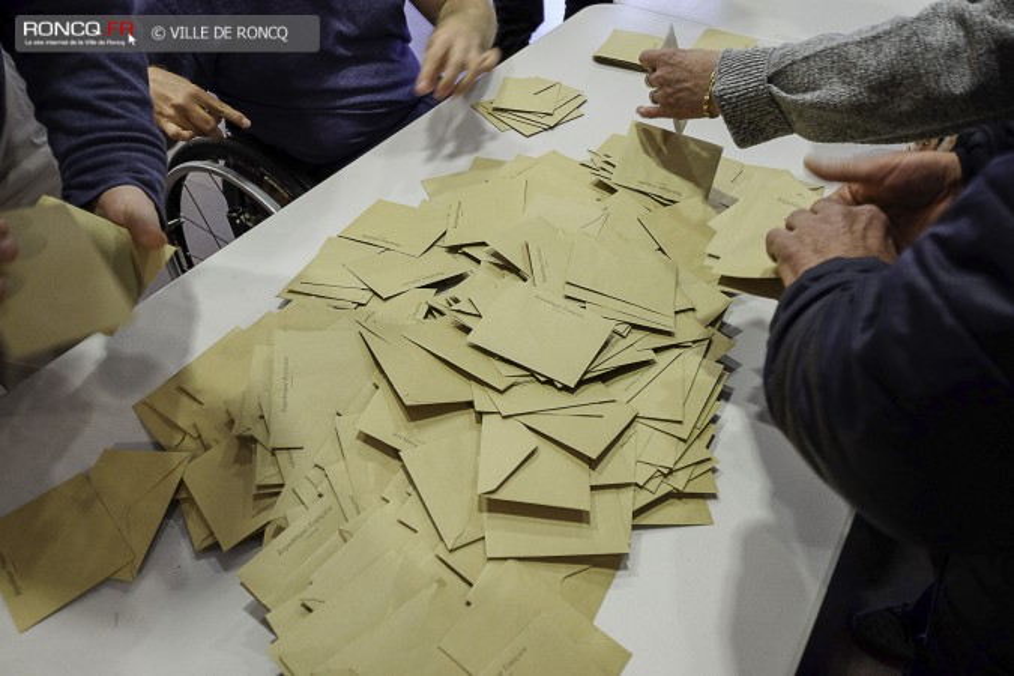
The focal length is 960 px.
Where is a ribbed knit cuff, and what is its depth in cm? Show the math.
Position in the image: (748, 96)
Edges: (735, 50), (760, 141)
Apparent size = √((760 − 735)² + (141 − 50)²) = 94 px
Real size ≈ 10.1 cm
Depth = focal length × real size ÷ apparent size = 960 × 10.1 ÷ 94 = 103.1 cm
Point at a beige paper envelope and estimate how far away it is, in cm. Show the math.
Position in the image: (541, 334)
Edges: (482, 317), (600, 347)
Apparent size = √((600 − 482)² + (347 − 317)²) = 122 px
Real size ≈ 11.2 cm
Depth = focal length × real size ÷ apparent size = 960 × 11.2 ÷ 122 = 88.1 cm
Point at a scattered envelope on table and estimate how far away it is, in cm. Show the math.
Position in the image: (137, 494)
Edges: (128, 580), (141, 451)
Apparent size = √((141 − 128)² + (580 − 451)²) = 130 px
Real size ≈ 11.0 cm
Depth = focal length × real size ÷ apparent size = 960 × 11.0 ÷ 130 = 81.2 cm
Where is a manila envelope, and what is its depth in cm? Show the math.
Position in the image: (561, 528)
Edges: (485, 537), (631, 520)
Apparent size = √((631 − 485)² + (537 − 520)²) = 147 px
Real size ≈ 12.0 cm
Depth = focal length × real size ÷ apparent size = 960 × 12.0 ÷ 147 = 78.4 cm
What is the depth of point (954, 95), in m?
0.89
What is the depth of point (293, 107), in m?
1.33
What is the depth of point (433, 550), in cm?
77.0
